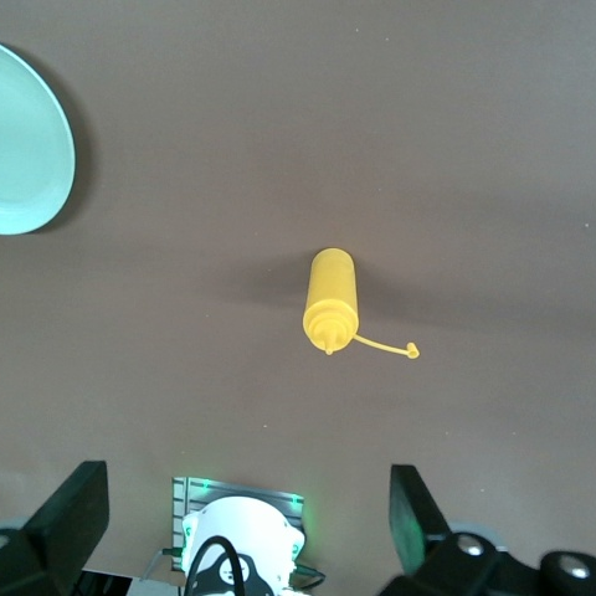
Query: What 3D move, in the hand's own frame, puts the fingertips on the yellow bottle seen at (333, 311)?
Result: right 54 millimetres, up 22 millimetres, forward 248 millimetres
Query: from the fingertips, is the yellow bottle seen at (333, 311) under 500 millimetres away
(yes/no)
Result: yes
